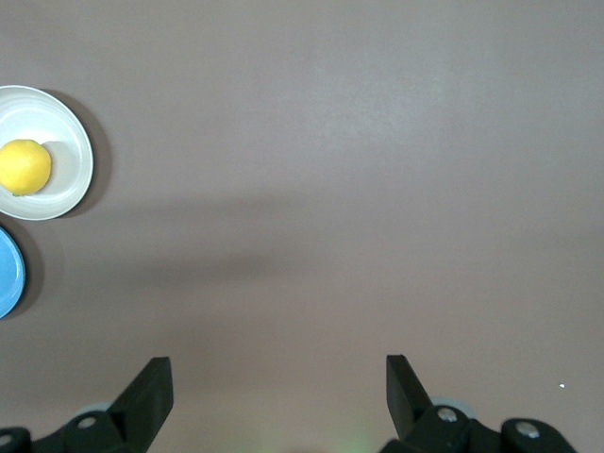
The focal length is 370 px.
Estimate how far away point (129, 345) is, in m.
0.614
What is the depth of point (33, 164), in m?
0.508
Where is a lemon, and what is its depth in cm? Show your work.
Position in the image: (24, 158)
Opposite edges: (25, 140), (25, 194)
Size in the image = 194 - 140 = 54 px
Physical size ≈ 7.8 cm
Depth = focal length · physical size / size in the image = 370 · 7.8 / 54 = 53.4 cm
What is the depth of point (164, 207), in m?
0.574
